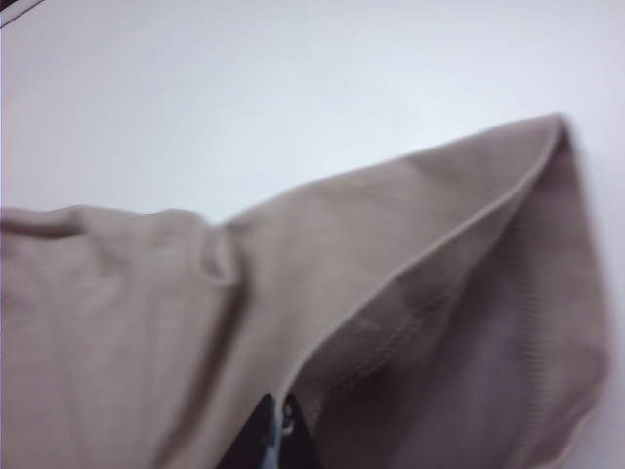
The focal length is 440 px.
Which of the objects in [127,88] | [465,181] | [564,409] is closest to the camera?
[564,409]

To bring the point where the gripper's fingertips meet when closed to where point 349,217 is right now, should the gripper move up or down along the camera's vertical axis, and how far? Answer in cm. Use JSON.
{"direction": "up", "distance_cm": 4.4}

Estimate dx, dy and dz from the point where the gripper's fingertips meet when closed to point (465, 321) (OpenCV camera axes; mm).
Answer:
(61, -6, 61)

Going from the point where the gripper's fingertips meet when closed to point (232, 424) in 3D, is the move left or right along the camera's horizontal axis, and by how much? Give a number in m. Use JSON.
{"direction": "left", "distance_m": 0.027}

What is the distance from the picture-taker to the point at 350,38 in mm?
207

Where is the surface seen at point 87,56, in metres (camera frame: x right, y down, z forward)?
(-0.151, -0.115, 0.291)

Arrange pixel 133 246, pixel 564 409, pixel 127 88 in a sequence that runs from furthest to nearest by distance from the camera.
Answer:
1. pixel 127 88
2. pixel 133 246
3. pixel 564 409

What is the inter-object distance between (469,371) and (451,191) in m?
0.065

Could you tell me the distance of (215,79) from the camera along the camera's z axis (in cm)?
23.8

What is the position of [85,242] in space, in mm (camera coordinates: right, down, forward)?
(-130, 5, 249)

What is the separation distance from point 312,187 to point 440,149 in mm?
55

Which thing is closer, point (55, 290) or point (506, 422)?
point (506, 422)

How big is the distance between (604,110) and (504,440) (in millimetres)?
118

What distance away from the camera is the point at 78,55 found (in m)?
0.296

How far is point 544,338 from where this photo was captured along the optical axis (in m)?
0.147

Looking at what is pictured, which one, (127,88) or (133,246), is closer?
(133,246)

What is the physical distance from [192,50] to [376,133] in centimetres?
12.7

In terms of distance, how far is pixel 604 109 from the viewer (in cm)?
15.7

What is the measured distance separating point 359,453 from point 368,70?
0.157m

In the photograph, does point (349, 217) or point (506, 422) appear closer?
point (506, 422)

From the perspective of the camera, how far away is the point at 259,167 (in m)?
0.215

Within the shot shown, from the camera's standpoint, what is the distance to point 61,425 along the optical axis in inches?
8.99

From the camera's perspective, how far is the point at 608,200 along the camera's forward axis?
5.94 inches

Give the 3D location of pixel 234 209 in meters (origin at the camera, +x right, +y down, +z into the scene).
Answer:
(-0.041, -0.011, 0.216)

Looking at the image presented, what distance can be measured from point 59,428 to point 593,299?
250 mm

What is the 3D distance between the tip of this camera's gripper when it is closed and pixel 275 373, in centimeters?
9.0

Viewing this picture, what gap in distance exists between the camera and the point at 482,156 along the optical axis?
0.539 ft
